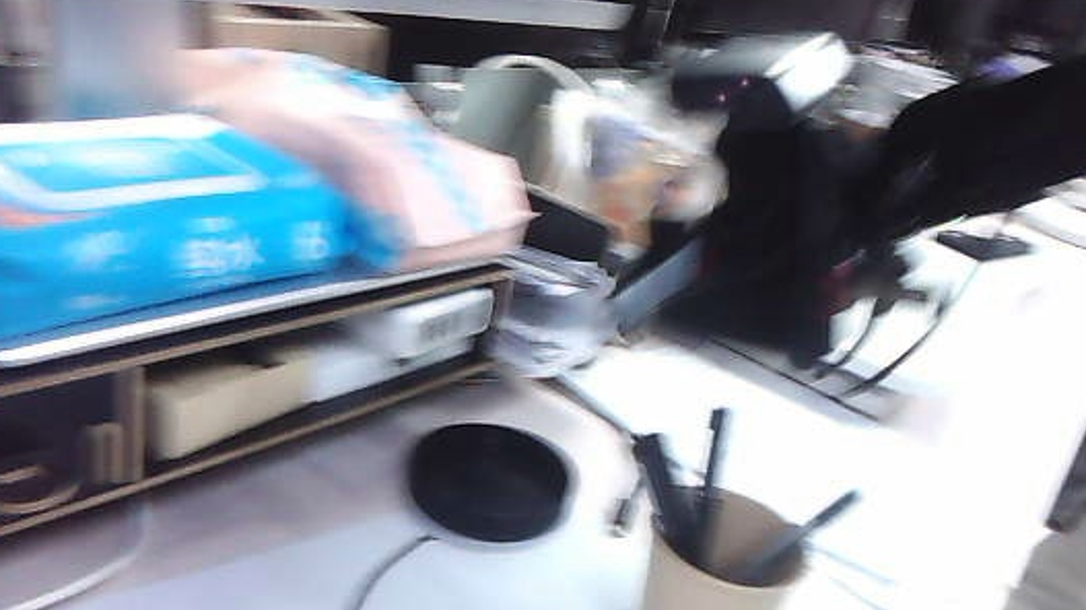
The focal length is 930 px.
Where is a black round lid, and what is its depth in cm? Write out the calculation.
Pixel: (491, 483)
Edges: (408, 462), (564, 501)
Size in pixels = sqrt((564 - 408)**2 + (501 - 462)**2) = 161 px
Actual size ~ 9.3 cm
Depth = focal length * actual size / size in pixels = 930 * 9.3 / 161 = 53.7 cm
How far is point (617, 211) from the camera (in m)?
0.853
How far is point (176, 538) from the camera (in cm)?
45.9
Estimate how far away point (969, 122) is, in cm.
41.1
